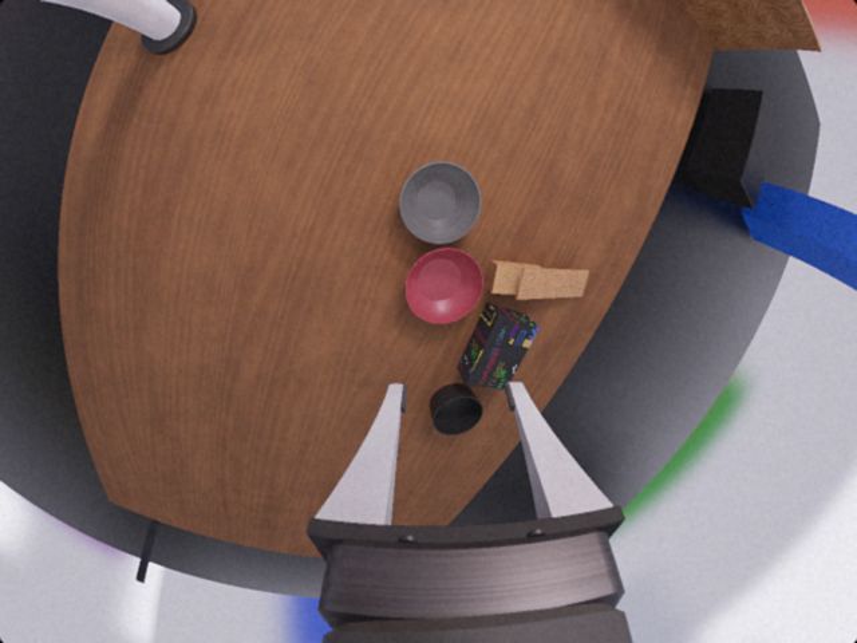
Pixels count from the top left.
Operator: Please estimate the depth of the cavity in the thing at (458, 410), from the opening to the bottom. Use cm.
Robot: 3.8
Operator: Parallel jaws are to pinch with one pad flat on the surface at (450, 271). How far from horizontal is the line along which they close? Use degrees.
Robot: 89
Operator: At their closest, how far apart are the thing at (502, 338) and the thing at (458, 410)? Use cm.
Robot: 2.9
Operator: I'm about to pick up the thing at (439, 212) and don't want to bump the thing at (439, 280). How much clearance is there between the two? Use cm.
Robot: 0.8
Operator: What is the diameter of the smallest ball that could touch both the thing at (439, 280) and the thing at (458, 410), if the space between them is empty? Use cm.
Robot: 14.4
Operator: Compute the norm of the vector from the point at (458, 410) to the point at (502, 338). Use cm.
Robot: 19.6
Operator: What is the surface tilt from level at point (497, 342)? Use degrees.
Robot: 0
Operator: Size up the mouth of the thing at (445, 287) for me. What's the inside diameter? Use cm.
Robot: 11.5
